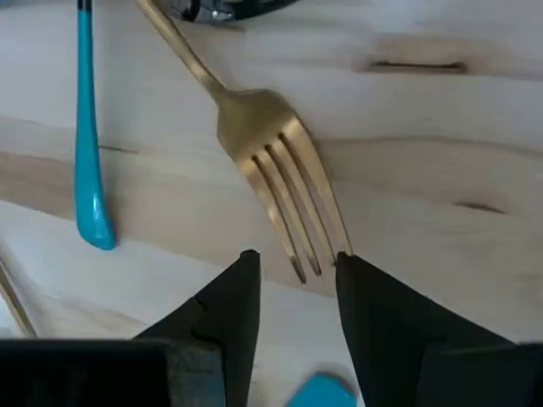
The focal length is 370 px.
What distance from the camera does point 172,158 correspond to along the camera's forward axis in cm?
13.9

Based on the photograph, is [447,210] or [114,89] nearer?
[447,210]

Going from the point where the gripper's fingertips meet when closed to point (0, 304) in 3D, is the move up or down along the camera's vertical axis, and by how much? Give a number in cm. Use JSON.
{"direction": "down", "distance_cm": 4.4}

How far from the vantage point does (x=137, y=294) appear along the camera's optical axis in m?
0.173

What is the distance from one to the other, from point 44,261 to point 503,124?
21.0 cm

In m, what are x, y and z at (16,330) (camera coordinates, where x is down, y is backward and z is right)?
(0.080, -0.227, -0.161)

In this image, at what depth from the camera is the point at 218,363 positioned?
0.061 meters

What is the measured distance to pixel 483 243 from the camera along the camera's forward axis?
0.355 feet

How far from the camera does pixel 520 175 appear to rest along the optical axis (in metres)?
0.099

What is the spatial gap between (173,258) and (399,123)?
10.4 cm

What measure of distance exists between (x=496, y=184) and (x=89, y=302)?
0.613 ft

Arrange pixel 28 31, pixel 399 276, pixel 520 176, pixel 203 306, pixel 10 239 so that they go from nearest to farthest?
pixel 203 306 < pixel 520 176 < pixel 399 276 < pixel 28 31 < pixel 10 239

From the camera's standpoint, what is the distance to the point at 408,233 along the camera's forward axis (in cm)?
11.5

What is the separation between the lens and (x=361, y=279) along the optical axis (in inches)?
3.43

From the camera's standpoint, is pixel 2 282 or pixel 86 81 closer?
pixel 86 81

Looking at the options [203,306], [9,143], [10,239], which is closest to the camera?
[203,306]

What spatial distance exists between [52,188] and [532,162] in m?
0.185

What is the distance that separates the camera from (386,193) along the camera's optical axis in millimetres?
114

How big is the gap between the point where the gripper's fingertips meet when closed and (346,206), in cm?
2.6

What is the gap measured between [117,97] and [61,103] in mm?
30

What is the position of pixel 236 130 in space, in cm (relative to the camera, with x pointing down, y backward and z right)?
(-2.4, -12.2, -1.1)

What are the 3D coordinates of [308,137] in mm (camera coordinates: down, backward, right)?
(-21, -115, 11)

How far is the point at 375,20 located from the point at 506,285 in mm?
86

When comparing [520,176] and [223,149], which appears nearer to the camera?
[520,176]

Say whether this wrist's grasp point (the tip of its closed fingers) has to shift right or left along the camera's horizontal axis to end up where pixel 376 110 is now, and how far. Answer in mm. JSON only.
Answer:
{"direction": "right", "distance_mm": 21}

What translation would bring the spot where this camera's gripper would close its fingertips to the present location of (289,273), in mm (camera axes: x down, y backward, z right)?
(7, -28, -3)

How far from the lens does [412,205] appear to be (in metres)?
0.112
